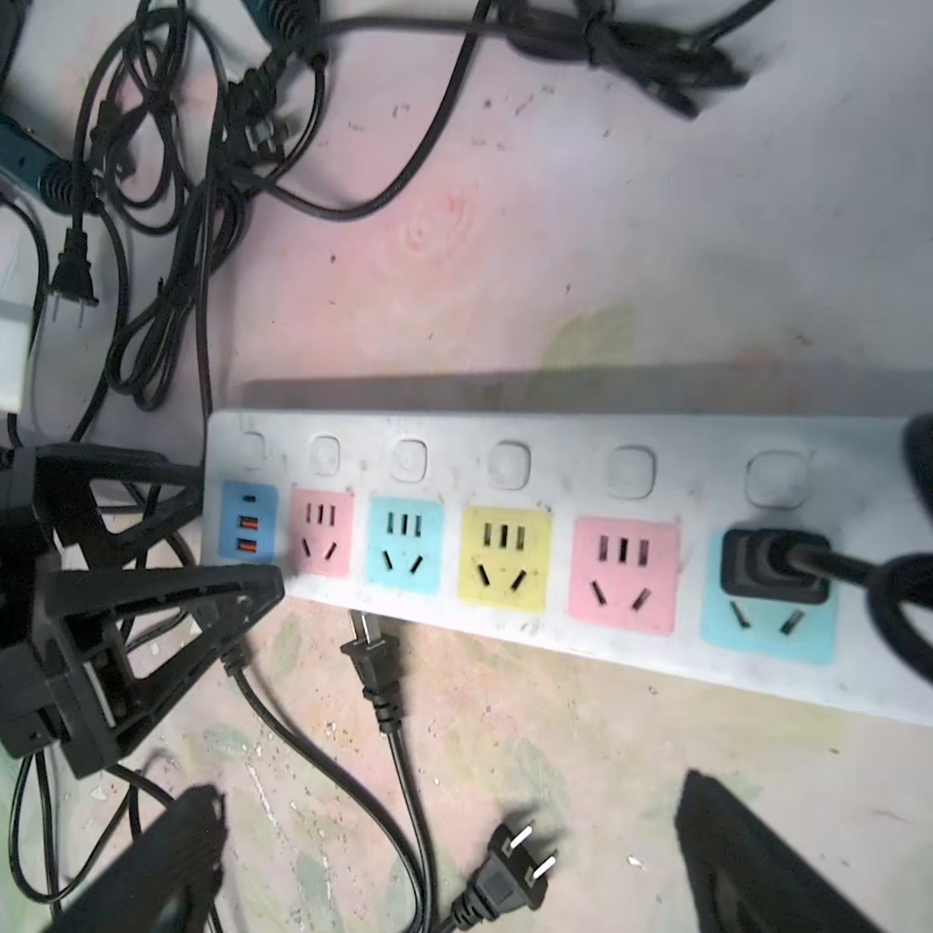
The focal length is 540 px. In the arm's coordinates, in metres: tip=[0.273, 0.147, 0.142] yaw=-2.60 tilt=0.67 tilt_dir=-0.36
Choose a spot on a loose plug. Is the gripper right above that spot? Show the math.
Loose plug: at (509, 869)
Going straight down, the gripper lands at: (587, 649)
Gap right in the image ≈ -0.028 m
Gap up in the image ≈ -0.080 m
Image right, in the arm's axes = (cos(yaw), sin(yaw)) = (cos(-2.60), sin(-2.60)) = (-0.857, -0.516)
Image up, in the arm's axes = (-sin(yaw), cos(yaw)) = (0.516, -0.857)
Move = gap right × image right + gap up × image up = -0.028 × (-0.857, -0.516) + (-0.080) × (0.516, -0.857) = (-0.017, 0.083) m
Target = tip + move = (0.273, 0.147) + (-0.017, 0.083) = (0.256, 0.230) m
Distance to move = √((-0.017)² + 0.083²) = 0.085 m
Lined up (within 0.02 m)? 0.085 ≥ 0.02, so no
